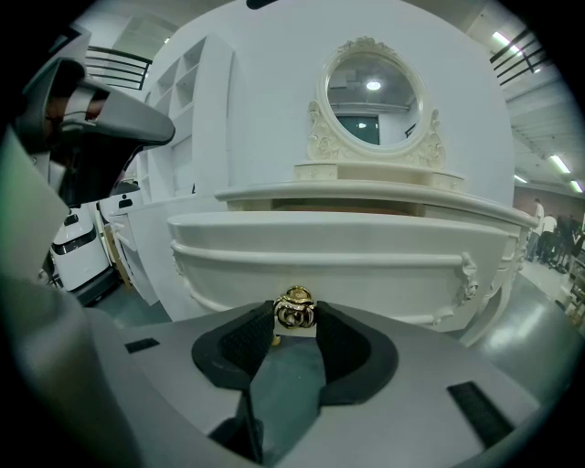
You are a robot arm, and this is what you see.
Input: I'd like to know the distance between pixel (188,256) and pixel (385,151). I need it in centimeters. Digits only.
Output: 73.4
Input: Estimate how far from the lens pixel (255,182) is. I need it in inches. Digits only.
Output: 29.7
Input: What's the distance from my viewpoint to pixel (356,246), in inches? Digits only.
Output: 3.9
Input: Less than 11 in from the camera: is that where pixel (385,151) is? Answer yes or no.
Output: no
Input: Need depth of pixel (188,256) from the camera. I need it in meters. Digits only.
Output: 0.117
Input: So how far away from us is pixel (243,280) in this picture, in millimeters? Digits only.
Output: 112
